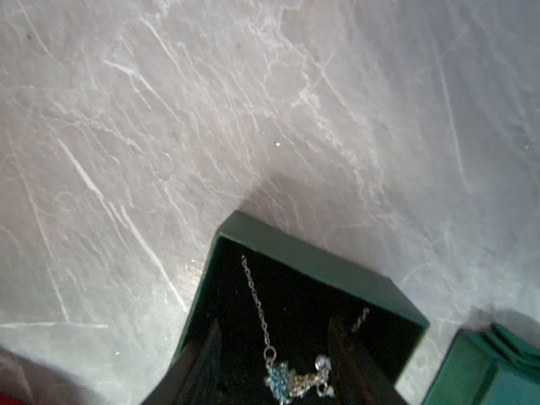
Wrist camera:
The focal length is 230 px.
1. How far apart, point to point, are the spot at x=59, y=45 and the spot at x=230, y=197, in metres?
0.099
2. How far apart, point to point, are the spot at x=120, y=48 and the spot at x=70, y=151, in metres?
0.051
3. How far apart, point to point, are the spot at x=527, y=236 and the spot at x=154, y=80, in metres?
0.190
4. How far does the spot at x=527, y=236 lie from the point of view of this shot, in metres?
0.108
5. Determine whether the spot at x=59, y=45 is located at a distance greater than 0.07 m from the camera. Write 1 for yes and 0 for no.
1
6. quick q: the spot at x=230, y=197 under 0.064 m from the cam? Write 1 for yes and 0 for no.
0
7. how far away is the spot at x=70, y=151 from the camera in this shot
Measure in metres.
0.110
